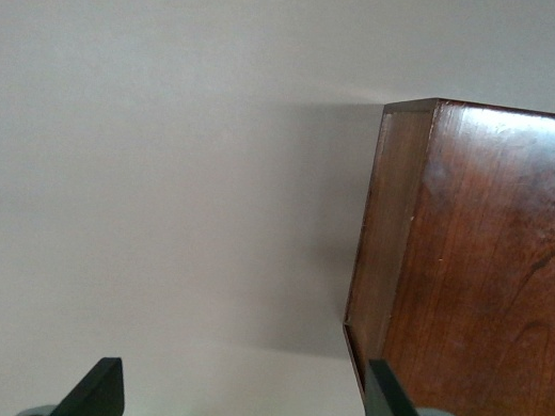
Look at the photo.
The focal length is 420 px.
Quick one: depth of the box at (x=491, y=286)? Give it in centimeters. I'd say 41.5 cm.
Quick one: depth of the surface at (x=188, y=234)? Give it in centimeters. I'd say 62.8 cm.
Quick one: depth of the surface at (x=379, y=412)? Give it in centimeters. I'd say 13.0 cm.
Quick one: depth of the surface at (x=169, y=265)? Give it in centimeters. I'd say 63.9 cm.
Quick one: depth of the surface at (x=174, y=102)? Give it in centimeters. I'd say 59.0 cm.
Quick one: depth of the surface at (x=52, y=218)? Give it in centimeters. I'd say 62.7 cm.
